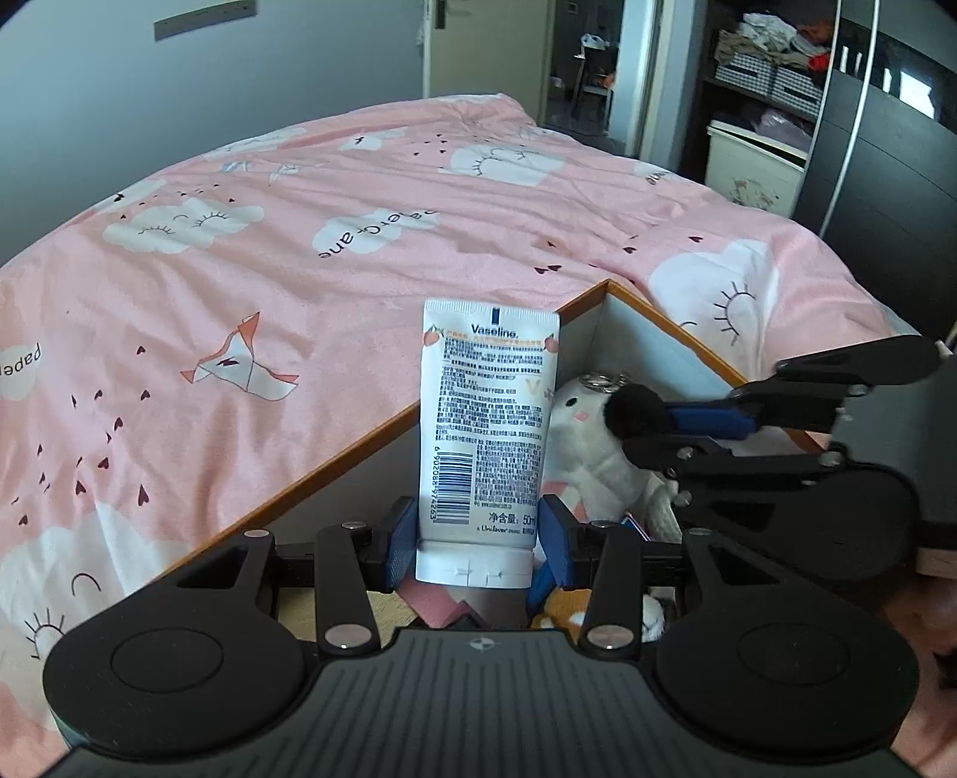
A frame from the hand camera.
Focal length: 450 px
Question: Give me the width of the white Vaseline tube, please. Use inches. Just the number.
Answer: 1.7

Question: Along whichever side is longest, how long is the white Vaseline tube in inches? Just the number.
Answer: 4.2

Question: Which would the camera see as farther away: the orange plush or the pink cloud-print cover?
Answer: pink cloud-print cover

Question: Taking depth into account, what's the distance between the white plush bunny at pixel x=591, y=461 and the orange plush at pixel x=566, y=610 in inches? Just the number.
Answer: 2.9

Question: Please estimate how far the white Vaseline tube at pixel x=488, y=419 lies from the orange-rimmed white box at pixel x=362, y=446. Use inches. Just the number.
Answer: 2.0

